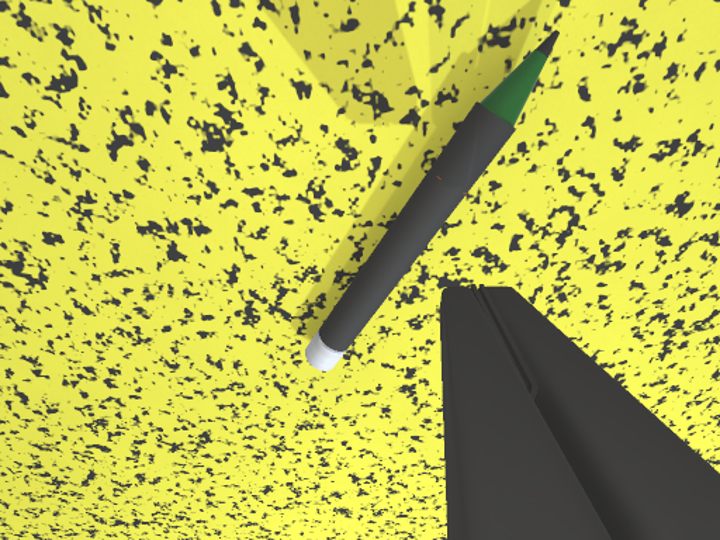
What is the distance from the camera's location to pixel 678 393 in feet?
0.544

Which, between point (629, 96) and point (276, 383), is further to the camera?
point (276, 383)

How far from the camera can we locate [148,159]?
11.0cm

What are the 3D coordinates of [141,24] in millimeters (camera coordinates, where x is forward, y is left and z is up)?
(93, 51, 57)

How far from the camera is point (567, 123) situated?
0.106 metres

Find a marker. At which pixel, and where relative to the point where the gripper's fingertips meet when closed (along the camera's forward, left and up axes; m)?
[429,207], offset (0.012, 0.009, 0.023)

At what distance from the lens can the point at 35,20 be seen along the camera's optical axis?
3.63 inches

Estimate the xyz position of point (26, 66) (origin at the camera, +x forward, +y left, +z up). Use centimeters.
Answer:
(9.7, 8.1, 4.9)

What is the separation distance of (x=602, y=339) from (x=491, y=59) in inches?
4.29

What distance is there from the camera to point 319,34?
0.310 feet

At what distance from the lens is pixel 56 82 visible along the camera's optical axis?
0.326 feet

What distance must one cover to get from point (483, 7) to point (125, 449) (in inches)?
8.43

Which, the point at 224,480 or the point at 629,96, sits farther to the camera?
the point at 224,480

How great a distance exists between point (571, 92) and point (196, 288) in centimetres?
12.4

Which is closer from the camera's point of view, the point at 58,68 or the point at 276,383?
the point at 58,68

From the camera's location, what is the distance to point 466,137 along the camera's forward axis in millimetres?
98

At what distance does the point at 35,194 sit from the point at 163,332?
0.057m

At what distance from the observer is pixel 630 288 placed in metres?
0.136
